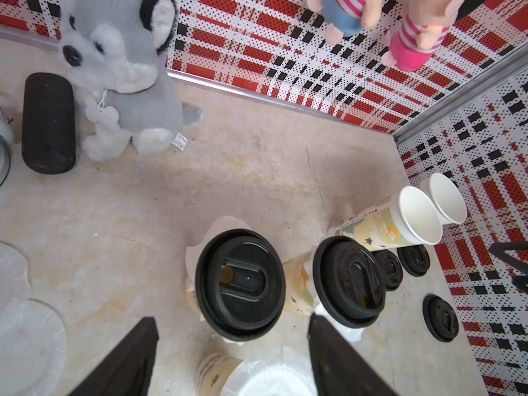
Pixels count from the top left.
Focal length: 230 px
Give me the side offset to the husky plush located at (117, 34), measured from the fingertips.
left 4.5 inches
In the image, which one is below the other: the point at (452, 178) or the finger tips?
the finger tips
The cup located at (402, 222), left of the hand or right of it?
right
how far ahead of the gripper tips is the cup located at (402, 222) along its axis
8.6 inches
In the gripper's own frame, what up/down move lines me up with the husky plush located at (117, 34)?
up 4.9 inches
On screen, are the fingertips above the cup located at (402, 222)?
no
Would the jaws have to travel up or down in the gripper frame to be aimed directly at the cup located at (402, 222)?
down
